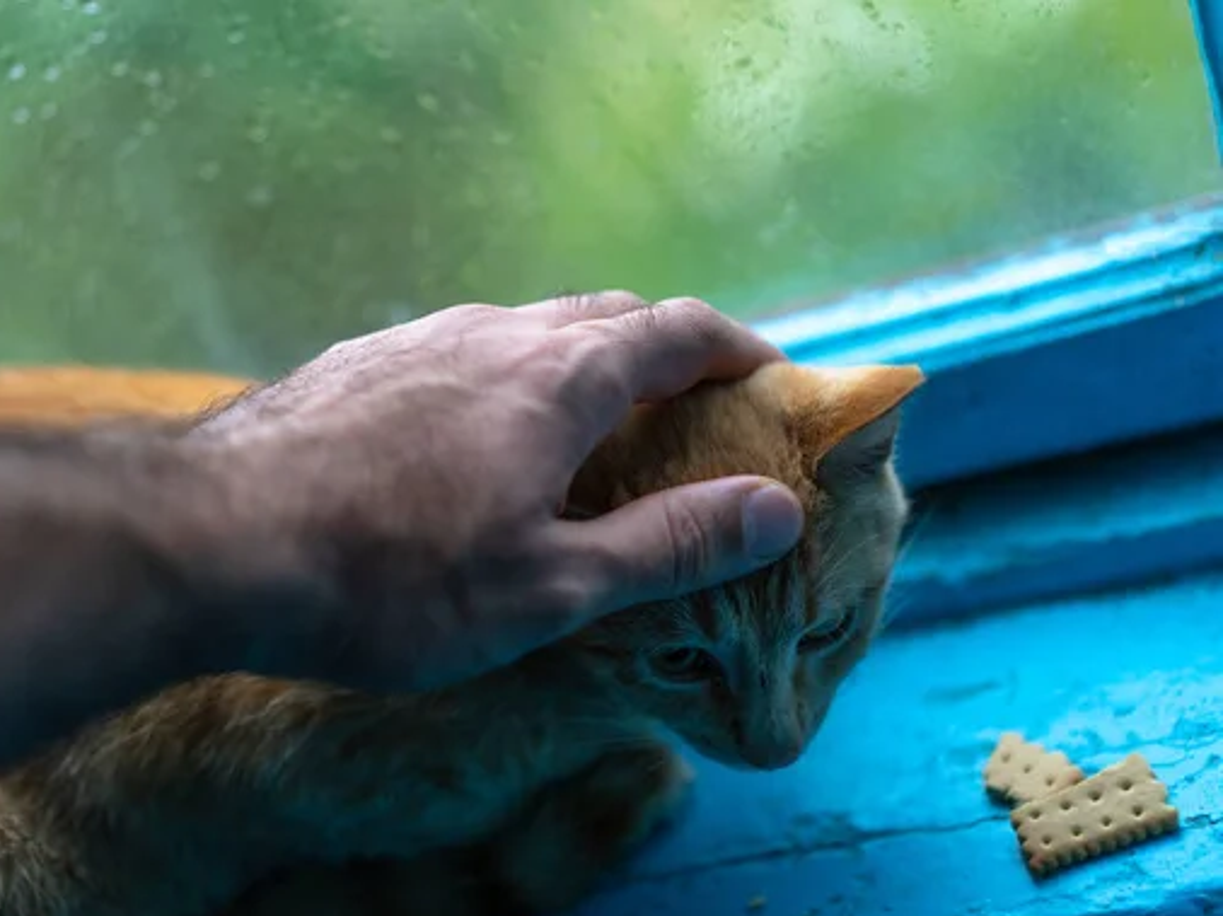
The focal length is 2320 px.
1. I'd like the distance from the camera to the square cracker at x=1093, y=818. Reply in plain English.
71.8 cm from the camera.
